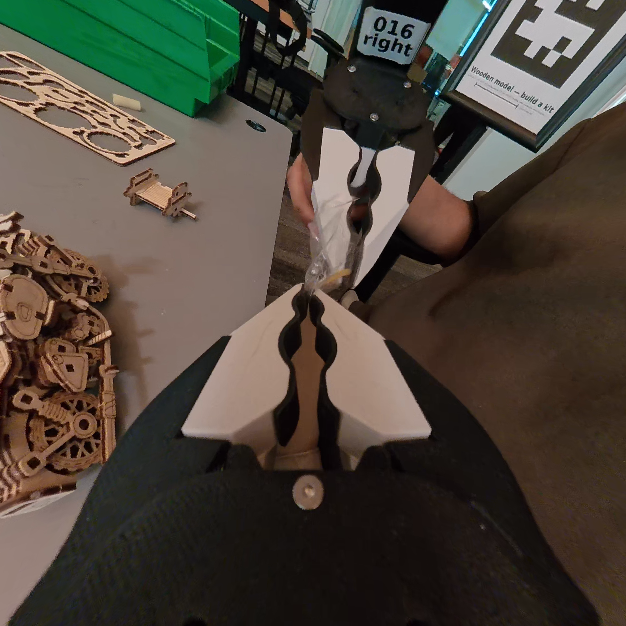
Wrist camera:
depth reading for pixel (263,305) - 218 mm
pixel (588,394) range from camera - 141 mm
pixel (588,394)–pixel (227,370) distance - 186 mm
camera distance pixel (175,265) minus pixel (227,370) - 122 mm
pixel (448,60) depth (from camera) - 4261 mm
